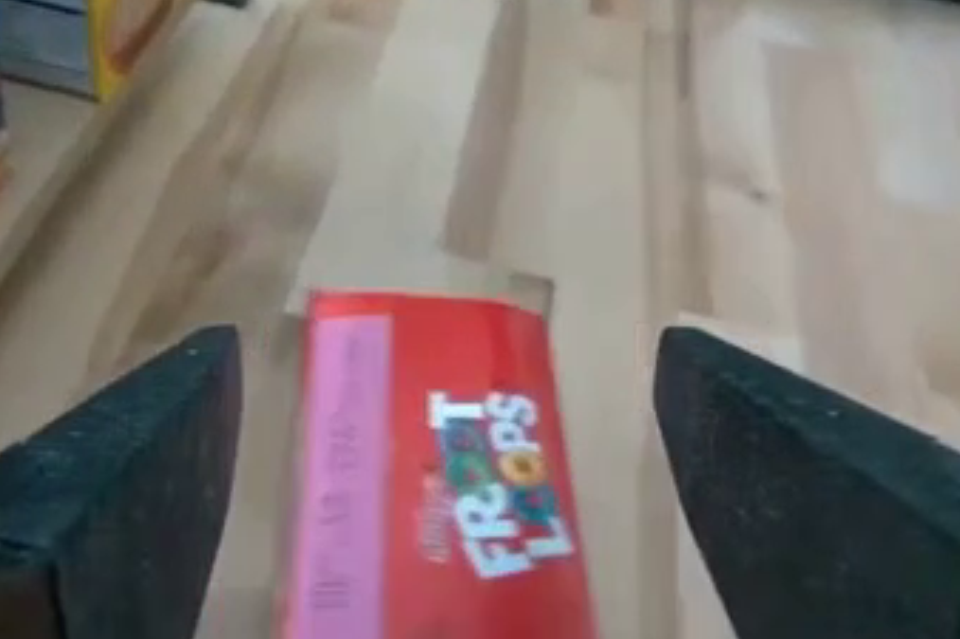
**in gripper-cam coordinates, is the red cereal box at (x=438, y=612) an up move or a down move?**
Down

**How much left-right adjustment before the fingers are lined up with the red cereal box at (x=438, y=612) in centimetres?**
0.1 cm left

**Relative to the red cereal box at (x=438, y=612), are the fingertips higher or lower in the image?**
Higher

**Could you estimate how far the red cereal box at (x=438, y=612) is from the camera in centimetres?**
11.8 cm

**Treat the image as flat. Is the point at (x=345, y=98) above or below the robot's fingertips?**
Above

